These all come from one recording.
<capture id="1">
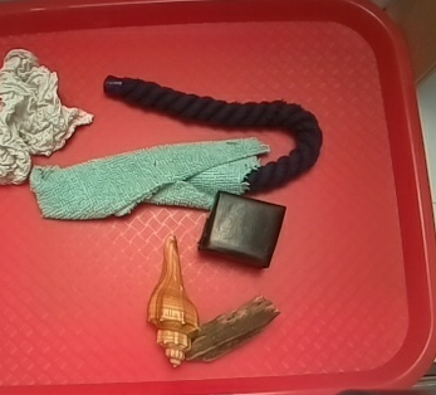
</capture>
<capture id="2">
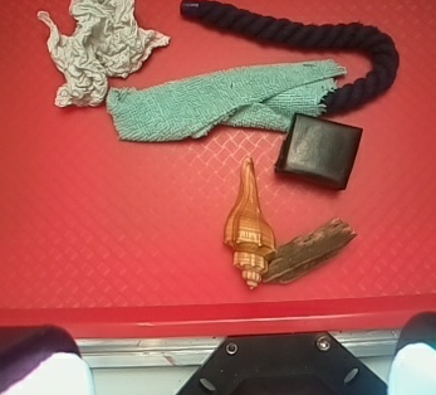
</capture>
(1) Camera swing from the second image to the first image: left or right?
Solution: Right
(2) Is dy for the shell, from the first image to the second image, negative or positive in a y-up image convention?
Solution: Positive
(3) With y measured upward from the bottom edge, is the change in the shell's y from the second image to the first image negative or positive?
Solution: Negative
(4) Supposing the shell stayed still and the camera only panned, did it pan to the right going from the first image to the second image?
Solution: No
